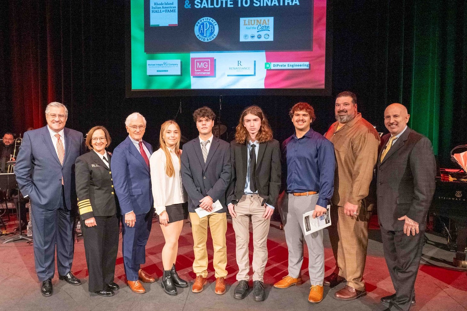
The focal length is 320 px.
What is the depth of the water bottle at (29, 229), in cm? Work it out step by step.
Edges: (29, 220), (29, 236)
Actual size ~ 21.0 cm
Size in pixels = 236 - 220 = 16 px
Distance = focal length * actual size / size in pixels = 320 * 21.0 / 16 = 420.0 cm
